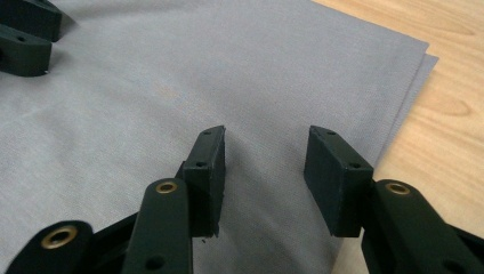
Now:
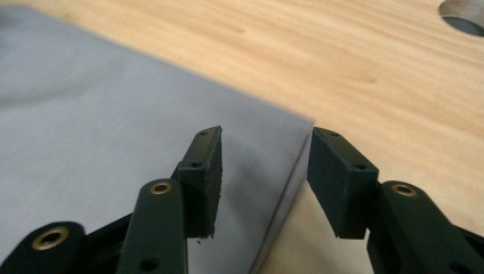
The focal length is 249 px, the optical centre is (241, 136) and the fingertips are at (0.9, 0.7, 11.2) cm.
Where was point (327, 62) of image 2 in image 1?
[420, 14]
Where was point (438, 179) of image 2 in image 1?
out of view
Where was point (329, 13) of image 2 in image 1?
out of view
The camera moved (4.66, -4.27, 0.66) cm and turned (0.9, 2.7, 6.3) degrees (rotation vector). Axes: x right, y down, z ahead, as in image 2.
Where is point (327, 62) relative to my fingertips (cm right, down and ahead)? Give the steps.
In image 1: (420, 14)
Lens distortion: small
With the camera's turn undone = (420, 14) rotated by (-0.9, -2.7, -6.3) degrees = (388, 5)
Shift in x = 388 − 327 = 61 px
Pixels from centre = 388 − 241 = 147 px
Depth = (focal length × move right − pixels from centre × move ahead) ÷ shift = (249 × 4.66 − 147 × 0.66) ÷ 61 = (1160.34 − 97.02) ÷ 61 = 1063.32 ÷ 61 = 17.4 cm
Right of the camera = (x − centre x) × depth ÷ focal length = (327 − 241) × 17.4 ÷ 249 = 6.0 cm
Down from the camera = (y − centre y) × depth ÷ focal length = (62 − 136) × 17.4 ÷ 249 = -5.2 cm
Offset = (right, down, depth) − fingertips = (6.0, -5.2, 17.4) − (0.9, 0.7, 11.2) = (5.1, -5.9, 6.2) cm
Between the fingers? no
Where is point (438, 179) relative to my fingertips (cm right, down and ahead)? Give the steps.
In image 1: out of view, so can't triangulate
Depth by eye ≈ 12.5 cm
Right of the camera = (x − centre x) × depth ÷ focal length = (438 − 241) × 12.5 ÷ 249 = 9.9 cm
Down from the camera = (y − centre y) × depth ÷ focal length = (179 − 136) × 12.5 ÷ 249 = 2.2 cm
Offset = (right, down, depth) − fingertips = (9.9, 2.2, 12.5) − (0.9, 0.7, 11.2) = (9.0, 1.5, 1.3) cm
Between the fingers? no
